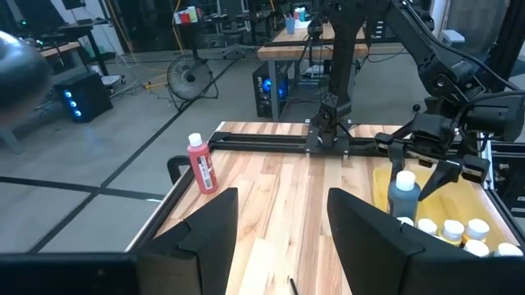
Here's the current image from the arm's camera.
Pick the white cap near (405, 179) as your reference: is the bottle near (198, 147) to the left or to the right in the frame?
left
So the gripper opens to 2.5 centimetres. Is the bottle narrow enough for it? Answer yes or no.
no
